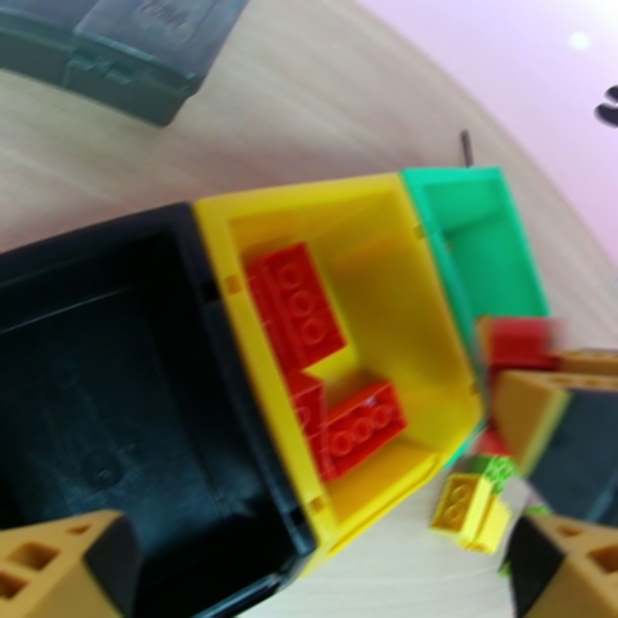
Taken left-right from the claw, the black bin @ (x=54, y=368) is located 12.8 centimeters left.
